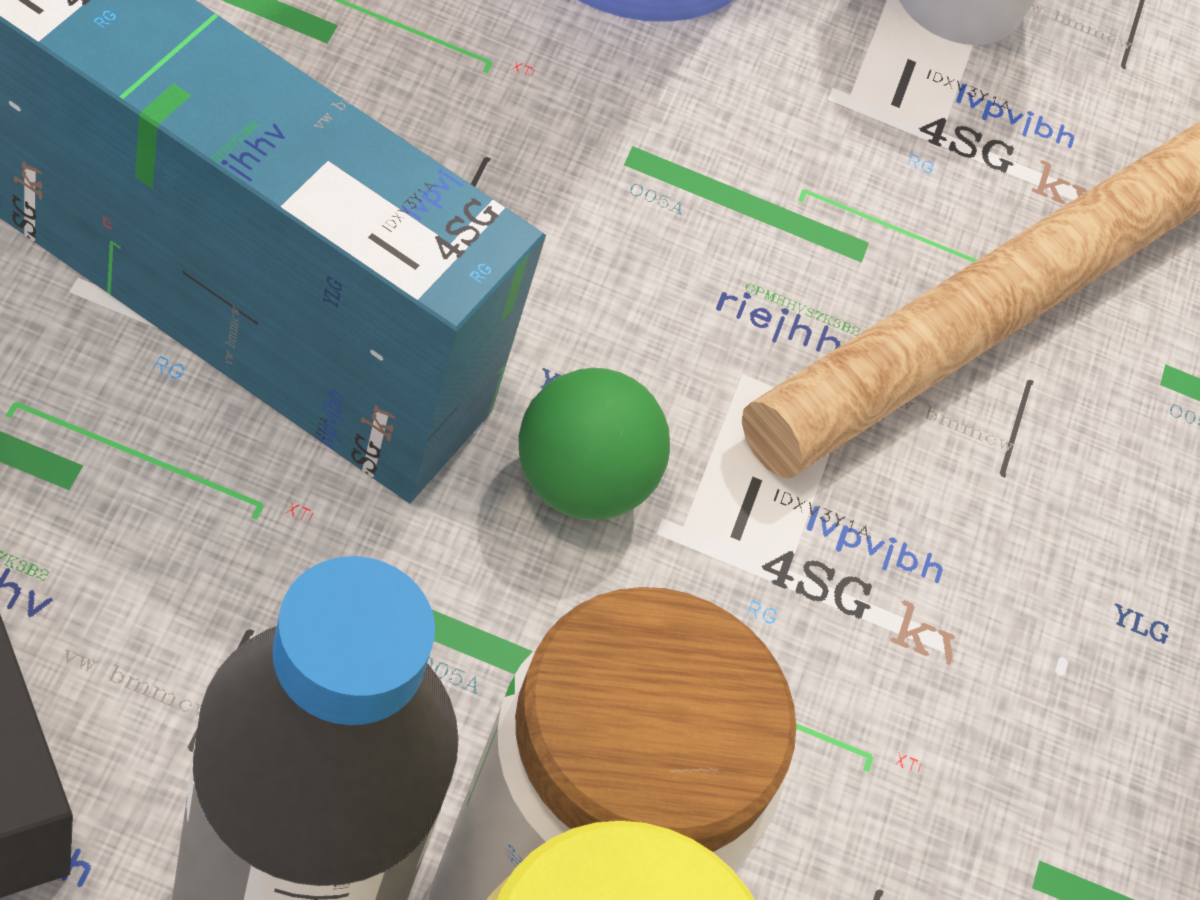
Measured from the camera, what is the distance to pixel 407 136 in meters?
0.73

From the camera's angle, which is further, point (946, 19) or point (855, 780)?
point (946, 19)

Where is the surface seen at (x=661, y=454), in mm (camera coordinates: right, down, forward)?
(17, 1, 647)

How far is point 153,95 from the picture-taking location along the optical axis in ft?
1.99

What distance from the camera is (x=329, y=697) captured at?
448 millimetres

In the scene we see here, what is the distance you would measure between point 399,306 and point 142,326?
0.11 meters

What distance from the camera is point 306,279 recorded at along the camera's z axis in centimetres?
61.1

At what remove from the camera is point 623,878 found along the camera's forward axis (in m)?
0.45

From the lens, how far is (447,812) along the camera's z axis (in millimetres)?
613

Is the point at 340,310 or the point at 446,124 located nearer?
the point at 340,310

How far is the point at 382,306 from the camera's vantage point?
599 millimetres

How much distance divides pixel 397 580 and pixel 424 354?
5.95 inches

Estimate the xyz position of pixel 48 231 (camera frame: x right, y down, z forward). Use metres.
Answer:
(-0.156, -0.062, 0.670)

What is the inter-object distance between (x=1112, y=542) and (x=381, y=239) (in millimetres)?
245

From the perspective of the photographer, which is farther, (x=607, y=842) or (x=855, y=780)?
(x=855, y=780)

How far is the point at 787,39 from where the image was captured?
78.2 centimetres

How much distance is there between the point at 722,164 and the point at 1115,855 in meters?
0.25

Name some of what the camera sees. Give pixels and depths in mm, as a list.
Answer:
- bottle [322,747]: 464 mm
